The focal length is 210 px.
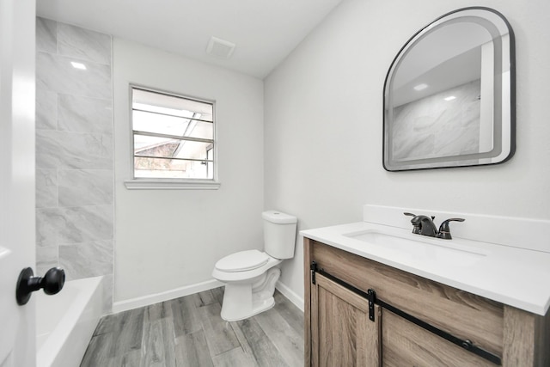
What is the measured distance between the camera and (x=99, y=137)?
1764 millimetres

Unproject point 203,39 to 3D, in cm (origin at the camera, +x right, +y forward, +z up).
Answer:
(-65, 187, 129)

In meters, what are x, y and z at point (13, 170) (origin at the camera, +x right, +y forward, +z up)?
(-0.52, 0.41, 0.03)

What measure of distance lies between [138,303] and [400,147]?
7.97 ft

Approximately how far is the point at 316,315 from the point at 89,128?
7.18 ft

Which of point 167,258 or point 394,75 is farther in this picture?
point 167,258

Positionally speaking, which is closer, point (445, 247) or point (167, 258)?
point (445, 247)

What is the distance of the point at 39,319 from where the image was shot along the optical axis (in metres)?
1.42

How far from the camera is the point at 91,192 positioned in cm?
174

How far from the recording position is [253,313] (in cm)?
176

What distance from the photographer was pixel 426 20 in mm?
1053

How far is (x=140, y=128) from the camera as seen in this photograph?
6.57 ft

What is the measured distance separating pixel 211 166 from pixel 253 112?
816mm

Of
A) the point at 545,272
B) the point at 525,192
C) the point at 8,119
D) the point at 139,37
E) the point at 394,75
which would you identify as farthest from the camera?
the point at 139,37

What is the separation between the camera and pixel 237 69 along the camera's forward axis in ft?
7.62

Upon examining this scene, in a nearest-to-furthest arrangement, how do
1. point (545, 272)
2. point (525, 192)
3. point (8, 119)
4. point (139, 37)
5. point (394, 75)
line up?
point (8, 119) < point (545, 272) < point (525, 192) < point (394, 75) < point (139, 37)

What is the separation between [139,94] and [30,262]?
201 cm

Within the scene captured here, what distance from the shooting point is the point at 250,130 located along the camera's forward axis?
2463 mm

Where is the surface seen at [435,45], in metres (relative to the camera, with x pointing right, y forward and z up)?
(0.78, 1.02, 0.68)

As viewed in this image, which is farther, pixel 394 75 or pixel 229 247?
pixel 229 247

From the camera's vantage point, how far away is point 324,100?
1.65m

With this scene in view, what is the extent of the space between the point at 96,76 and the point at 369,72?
2.17 meters

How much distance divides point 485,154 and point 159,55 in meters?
2.54
